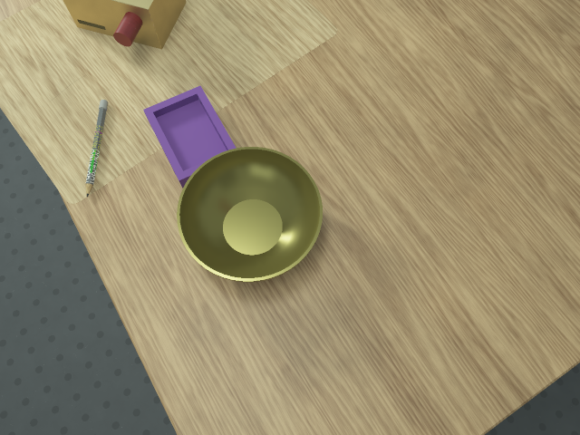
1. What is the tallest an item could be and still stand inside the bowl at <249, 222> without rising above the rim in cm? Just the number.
4.1
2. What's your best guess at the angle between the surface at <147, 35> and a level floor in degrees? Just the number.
90
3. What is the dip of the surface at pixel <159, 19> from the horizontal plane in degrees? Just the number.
90
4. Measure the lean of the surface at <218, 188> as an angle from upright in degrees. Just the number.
48
